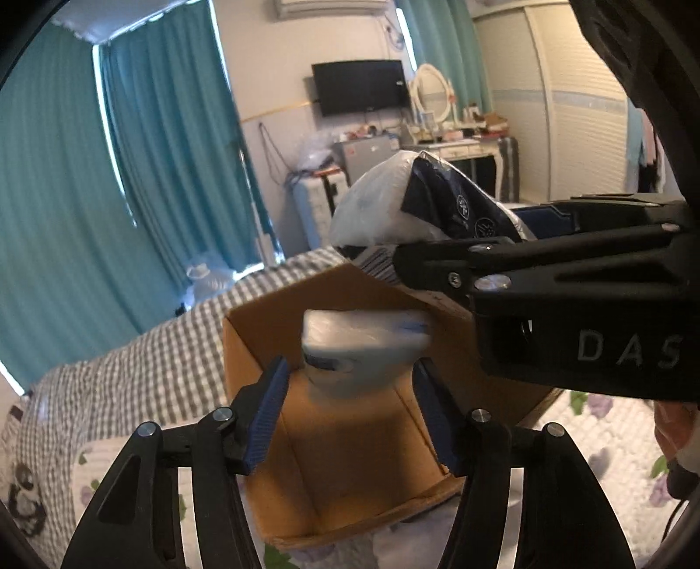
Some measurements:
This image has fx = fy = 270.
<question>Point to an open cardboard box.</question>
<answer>(261,346)</answer>
